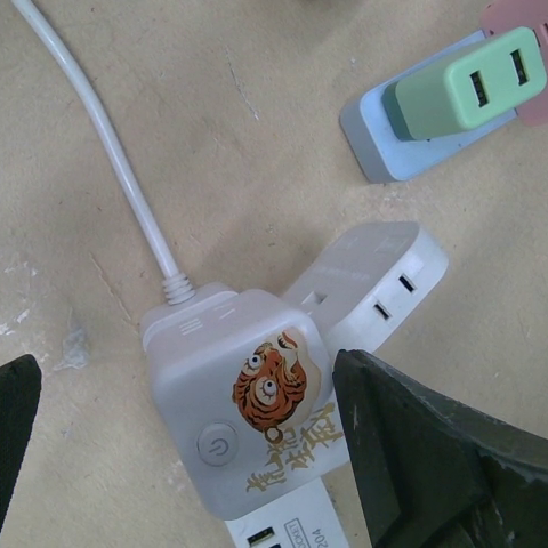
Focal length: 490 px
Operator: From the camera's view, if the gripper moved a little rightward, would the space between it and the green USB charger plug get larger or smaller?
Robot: smaller
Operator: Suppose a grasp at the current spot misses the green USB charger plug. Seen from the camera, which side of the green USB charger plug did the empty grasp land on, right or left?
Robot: left
